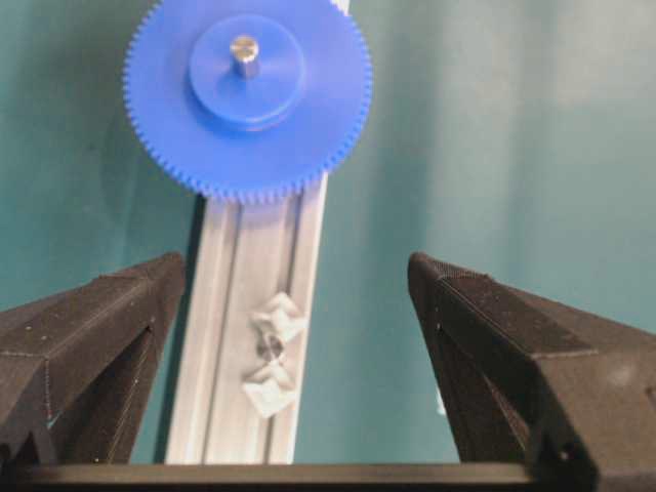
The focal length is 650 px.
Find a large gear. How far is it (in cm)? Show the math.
Pixel: (249, 135)
Opposite edges: (126, 101), (370, 101)
Apparent span = 370 − 126 = 244 px
Actual span ≈ 12.4 cm
Depth = focal length × actual span ÷ apparent span = 650 × 12.4 ÷ 244 = 33.0 cm
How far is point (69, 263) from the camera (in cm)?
36.0
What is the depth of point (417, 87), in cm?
39.1
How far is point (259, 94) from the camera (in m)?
0.322
